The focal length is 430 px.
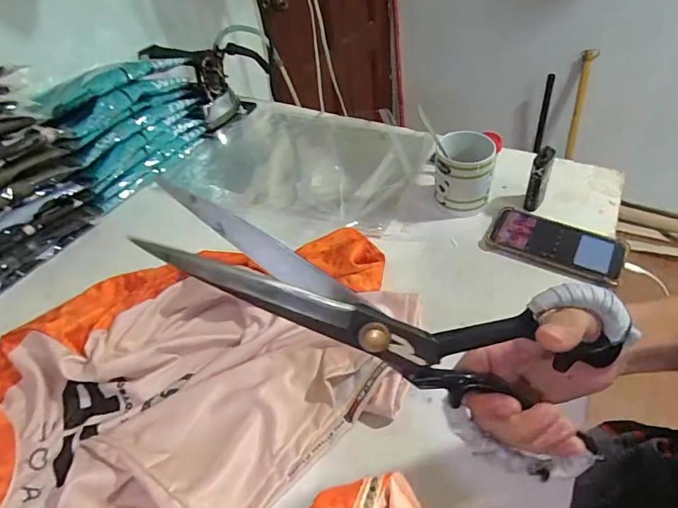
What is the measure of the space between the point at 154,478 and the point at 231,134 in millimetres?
629

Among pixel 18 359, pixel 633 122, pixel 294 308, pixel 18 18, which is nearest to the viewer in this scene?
pixel 294 308

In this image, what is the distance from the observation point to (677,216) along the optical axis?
1633 mm

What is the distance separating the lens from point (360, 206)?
656mm

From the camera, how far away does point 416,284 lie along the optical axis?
21.37 inches

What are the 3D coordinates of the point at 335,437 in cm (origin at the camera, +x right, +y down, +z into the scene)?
(-0.3, 17.8, 43.4)

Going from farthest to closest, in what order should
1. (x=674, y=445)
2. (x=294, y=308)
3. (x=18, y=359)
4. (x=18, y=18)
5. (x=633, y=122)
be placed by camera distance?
(x=633, y=122), (x=18, y=18), (x=18, y=359), (x=674, y=445), (x=294, y=308)

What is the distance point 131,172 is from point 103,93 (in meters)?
0.13

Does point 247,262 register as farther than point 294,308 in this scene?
Yes

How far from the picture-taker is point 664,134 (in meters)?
1.54

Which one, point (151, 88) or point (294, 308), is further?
point (151, 88)

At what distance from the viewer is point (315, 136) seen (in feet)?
2.71

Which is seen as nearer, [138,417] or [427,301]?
[138,417]

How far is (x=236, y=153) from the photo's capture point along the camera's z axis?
2.848ft

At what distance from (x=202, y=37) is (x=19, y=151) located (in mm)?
564

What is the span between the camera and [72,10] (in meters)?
0.74

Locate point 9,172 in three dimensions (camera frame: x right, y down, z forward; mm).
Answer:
(-433, -109, 590)

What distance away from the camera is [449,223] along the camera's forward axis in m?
0.61

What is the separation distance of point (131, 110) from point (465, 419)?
677mm

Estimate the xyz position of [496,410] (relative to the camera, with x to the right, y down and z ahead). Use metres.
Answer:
(0.091, 0.089, 0.249)

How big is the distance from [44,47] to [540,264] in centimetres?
84.5

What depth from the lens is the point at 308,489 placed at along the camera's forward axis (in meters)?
0.41

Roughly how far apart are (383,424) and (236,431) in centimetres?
14.4
